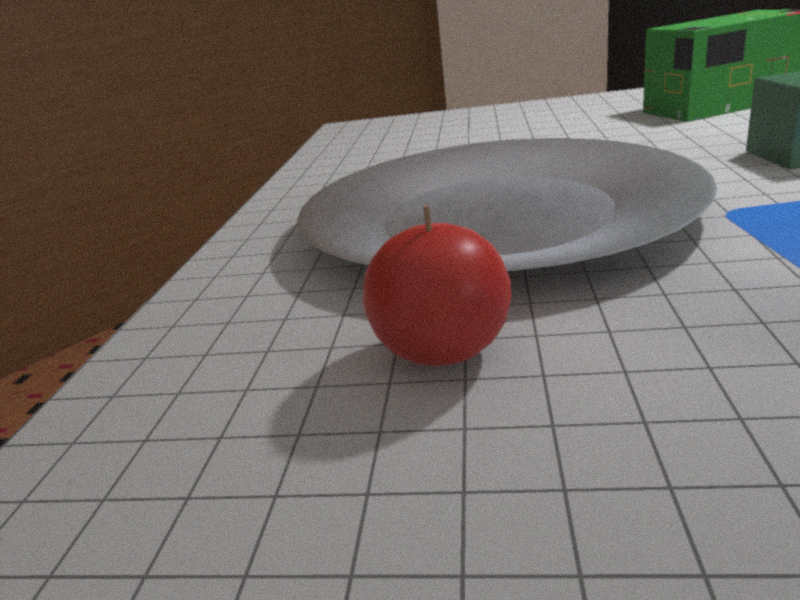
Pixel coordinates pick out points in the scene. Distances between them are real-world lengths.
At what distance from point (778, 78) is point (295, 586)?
45.8 cm

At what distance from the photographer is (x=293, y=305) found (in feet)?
1.092

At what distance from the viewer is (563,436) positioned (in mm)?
213

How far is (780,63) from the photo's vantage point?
577mm

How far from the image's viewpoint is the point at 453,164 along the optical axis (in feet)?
1.641

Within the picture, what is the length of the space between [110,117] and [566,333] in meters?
2.146

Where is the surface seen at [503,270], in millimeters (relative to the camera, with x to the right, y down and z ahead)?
(41, -12, 245)

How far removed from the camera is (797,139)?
0.413m

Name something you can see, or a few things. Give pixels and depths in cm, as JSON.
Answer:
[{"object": "box", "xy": [717, 62], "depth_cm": 55.7}]

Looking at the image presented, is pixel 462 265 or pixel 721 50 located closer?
pixel 462 265

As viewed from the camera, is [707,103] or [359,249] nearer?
[359,249]

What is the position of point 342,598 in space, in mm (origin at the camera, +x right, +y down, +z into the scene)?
(-16, 81, 167)

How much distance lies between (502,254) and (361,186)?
0.526ft

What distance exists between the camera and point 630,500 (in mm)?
184

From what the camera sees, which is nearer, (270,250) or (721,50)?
(270,250)

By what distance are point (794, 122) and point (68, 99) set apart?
2.077m

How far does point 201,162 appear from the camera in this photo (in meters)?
2.326

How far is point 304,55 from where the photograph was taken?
2.567 m
